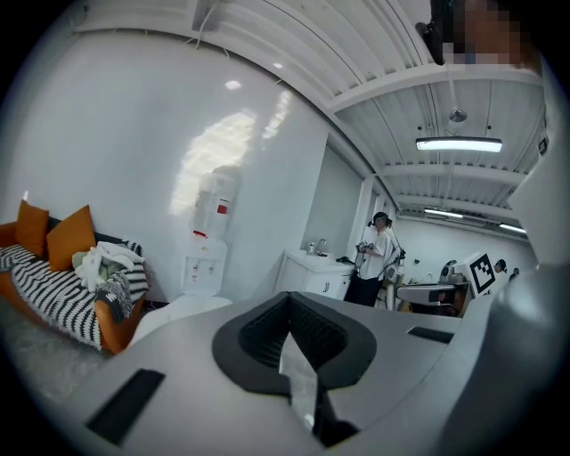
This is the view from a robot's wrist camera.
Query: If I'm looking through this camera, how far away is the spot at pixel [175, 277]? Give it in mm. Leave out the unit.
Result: 957
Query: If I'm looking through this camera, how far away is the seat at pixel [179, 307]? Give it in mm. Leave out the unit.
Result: 613
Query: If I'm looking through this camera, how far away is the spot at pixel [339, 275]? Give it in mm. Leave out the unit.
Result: 1523
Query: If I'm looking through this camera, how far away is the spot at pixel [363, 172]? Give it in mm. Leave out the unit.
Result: 2528
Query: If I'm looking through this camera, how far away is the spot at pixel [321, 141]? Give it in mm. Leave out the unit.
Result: 1601
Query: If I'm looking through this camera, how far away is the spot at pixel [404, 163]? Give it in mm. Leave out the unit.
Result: 2061
